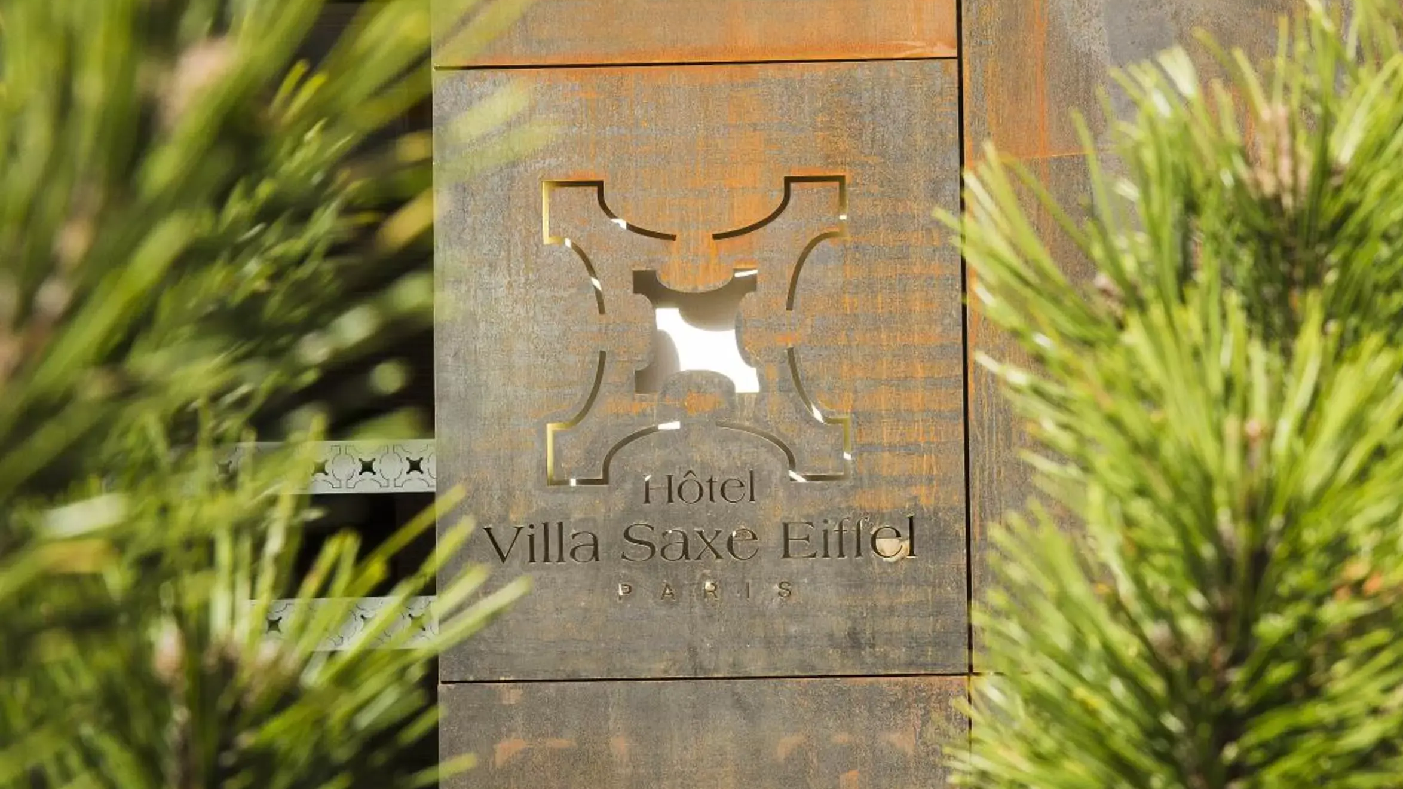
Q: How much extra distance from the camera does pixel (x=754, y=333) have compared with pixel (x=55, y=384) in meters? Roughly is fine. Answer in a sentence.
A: Along the optical axis, pixel (x=754, y=333) is offset behind pixel (x=55, y=384) by 1.5 metres.
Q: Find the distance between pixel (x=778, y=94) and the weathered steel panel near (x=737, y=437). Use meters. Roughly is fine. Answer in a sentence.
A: Pixel (x=778, y=94) and the weathered steel panel near (x=737, y=437) are 0.4 metres apart.
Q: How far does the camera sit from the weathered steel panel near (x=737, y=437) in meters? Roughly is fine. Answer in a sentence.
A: In camera coordinates, the weathered steel panel near (x=737, y=437) has a depth of 2.6 metres.
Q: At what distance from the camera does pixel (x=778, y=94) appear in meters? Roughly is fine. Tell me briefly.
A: Pixel (x=778, y=94) lies at roughly 2.6 metres from the camera.
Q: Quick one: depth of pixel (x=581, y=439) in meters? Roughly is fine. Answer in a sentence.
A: The distance between the camera and pixel (x=581, y=439) comes out to 2.6 metres.
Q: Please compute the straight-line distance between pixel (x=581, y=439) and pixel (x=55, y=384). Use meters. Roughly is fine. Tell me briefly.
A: distance from pixel (x=581, y=439) to pixel (x=55, y=384) is roughly 1.5 metres
